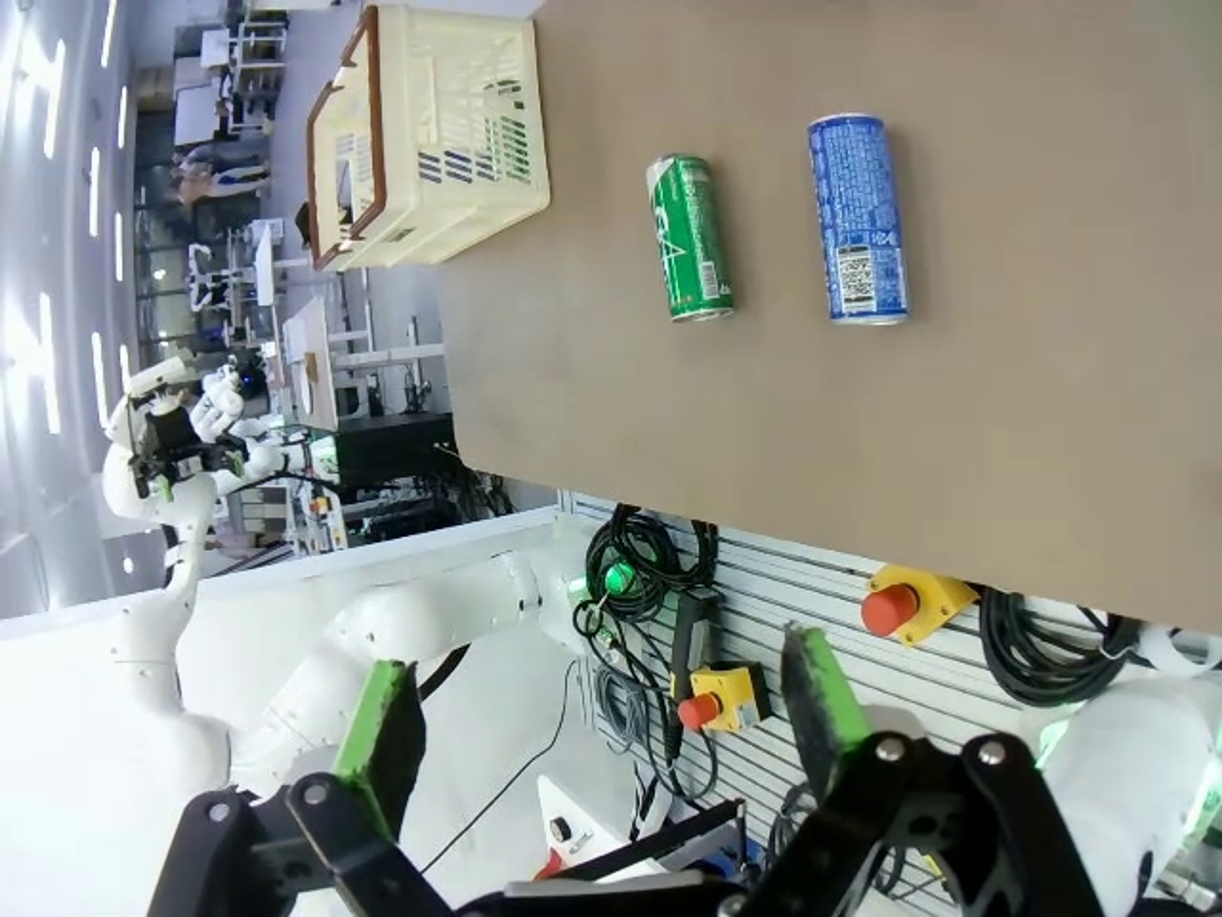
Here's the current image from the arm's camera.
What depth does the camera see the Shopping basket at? 66.8 cm
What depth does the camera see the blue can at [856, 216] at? 38.9 cm
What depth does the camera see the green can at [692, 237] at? 52.1 cm
